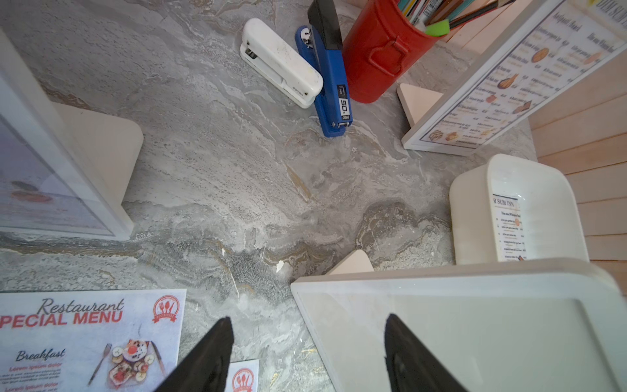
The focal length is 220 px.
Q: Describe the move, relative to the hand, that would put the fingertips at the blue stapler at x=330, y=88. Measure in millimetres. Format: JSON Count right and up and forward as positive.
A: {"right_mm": 28, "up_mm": 81, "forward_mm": 229}
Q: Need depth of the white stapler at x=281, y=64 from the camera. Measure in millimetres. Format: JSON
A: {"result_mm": 247}
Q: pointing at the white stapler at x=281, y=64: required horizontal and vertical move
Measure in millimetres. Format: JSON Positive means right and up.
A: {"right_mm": -29, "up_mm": 104}
